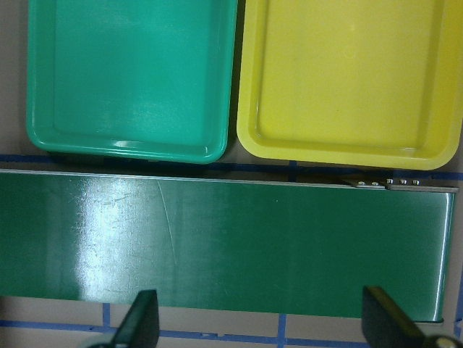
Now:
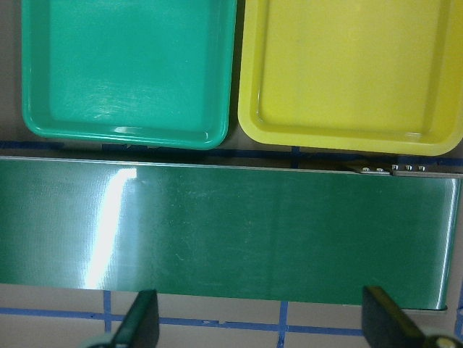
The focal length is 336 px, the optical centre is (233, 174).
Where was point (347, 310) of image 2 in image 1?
[346, 323]
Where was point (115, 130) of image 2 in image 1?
[116, 144]
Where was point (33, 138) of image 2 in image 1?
[37, 152]
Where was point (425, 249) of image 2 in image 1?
[421, 262]
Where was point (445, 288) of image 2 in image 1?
[441, 301]
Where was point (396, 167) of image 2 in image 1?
[391, 181]
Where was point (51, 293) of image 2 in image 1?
[51, 306]
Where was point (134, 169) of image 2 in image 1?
[137, 182]
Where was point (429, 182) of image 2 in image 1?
[423, 196]
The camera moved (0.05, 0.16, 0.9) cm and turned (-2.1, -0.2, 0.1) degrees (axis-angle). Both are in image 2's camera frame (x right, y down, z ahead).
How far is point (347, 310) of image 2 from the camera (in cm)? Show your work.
In image 1: (346, 323)
Lens distortion: small
Corrected for the turn = (346, 323) rotated by (2.1, 0.2, -0.1) degrees = (346, 308)
Disparity in y = 308 - 310 = -2 px, too small to triangulate
Depth ~ 45.3 cm
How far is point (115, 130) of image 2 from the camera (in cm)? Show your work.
In image 1: (116, 144)
Lens distortion: small
Corrected for the turn = (116, 144) rotated by (2.1, 0.2, -0.1) degrees = (117, 132)
Disparity in x = 117 - 115 = 2 px, too small to triangulate
Depth ~ 42.3 cm
